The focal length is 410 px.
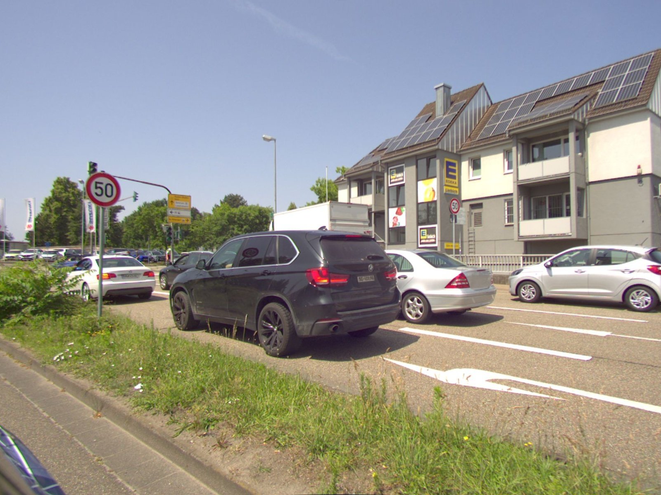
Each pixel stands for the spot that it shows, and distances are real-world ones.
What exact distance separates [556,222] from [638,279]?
44.7 ft

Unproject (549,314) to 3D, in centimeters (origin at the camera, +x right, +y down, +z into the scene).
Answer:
(459, 136, 850)

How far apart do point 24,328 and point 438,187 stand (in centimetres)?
2313

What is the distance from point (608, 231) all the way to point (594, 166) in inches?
132

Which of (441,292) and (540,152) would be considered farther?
(540,152)

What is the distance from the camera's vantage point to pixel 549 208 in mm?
23097

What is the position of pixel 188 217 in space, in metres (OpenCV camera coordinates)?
(-11.24, -2.34, 33.14)

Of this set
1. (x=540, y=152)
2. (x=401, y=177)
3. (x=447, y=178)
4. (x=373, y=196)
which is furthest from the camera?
(x=373, y=196)

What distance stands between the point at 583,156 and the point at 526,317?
17.2 metres

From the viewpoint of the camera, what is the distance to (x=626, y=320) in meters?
7.72

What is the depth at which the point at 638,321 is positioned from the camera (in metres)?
7.56

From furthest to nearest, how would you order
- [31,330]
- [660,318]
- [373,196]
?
[373,196]
[660,318]
[31,330]

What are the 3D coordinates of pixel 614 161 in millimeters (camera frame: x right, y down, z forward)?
(14336, -4204, 20275)

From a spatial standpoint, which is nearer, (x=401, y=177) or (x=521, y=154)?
(x=521, y=154)

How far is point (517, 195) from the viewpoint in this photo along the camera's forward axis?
75.3 ft

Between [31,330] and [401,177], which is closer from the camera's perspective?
[31,330]

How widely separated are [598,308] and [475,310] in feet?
14.5

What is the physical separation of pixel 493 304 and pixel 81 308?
7346 mm

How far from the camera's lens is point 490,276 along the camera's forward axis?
22.8 ft

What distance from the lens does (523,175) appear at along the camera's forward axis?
2277cm

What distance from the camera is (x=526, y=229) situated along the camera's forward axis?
74.0 ft

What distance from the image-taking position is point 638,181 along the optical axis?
19.6 m

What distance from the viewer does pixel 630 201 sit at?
1982 cm
